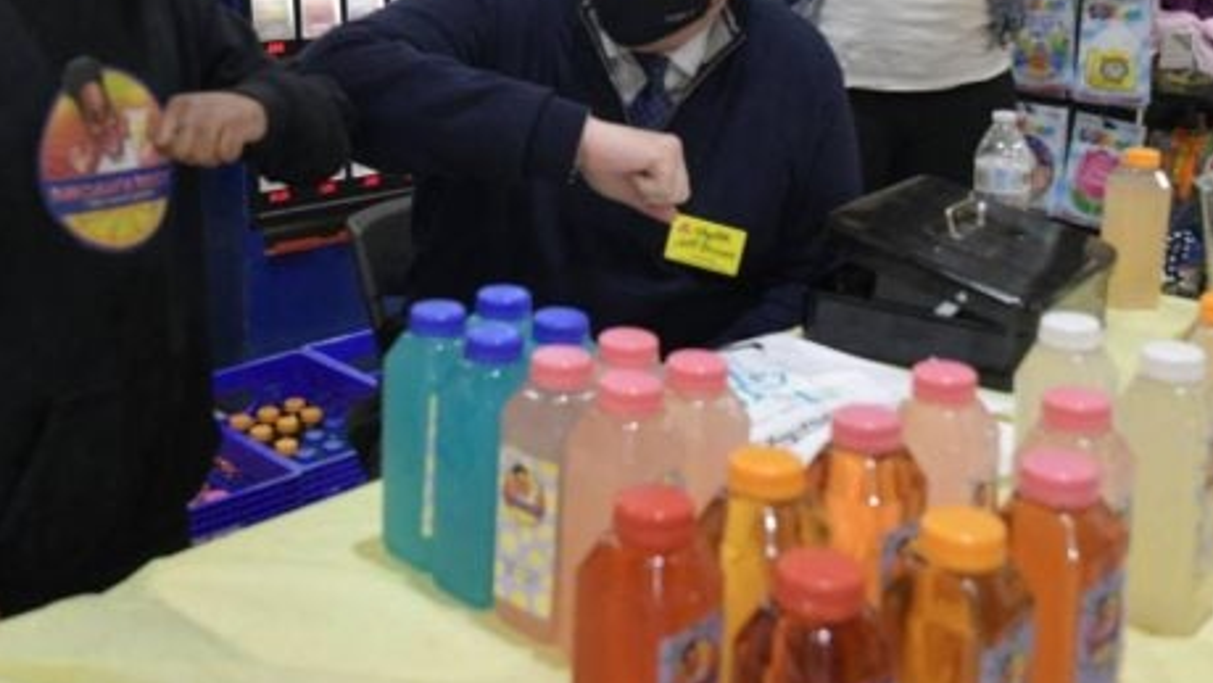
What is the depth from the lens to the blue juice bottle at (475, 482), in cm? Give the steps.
Edges: (493, 321), (452, 597)
True size parallel to the image plane ≈ 24.0 cm
Size in the image = sqrt((493 - 452)^2 + (597 - 321)^2) = 279 px
Focal length ≈ 1440 px
Distance from the camera = focal length * true size / size in the image = 1440 * 24.0 / 279 = 123.9 cm
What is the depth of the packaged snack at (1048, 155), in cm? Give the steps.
Edges: (1043, 102), (1043, 208)
True size parallel to the image plane ≈ 33.5 cm
Size in the image = 208 - 102 = 106 px
Distance from the camera = focal length * true size / size in the image = 1440 * 33.5 / 106 = 455.1 cm
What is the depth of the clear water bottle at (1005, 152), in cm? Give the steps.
Edges: (1006, 109), (1006, 207)
True size parallel to the image plane ≈ 18.5 cm
Size in the image = 207 - 109 = 98 px
Distance from the camera = focal length * true size / size in the image = 1440 * 18.5 / 98 = 271.8 cm
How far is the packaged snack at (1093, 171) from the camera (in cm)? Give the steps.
Edges: (1114, 115), (1083, 223)
True size parallel to the image plane ≈ 35.3 cm
Size in the image = sqrt((1114 - 1083)^2 + (223 - 115)^2) = 112 px
Distance from the camera = focal length * true size / size in the image = 1440 * 35.3 / 112 = 453.9 cm
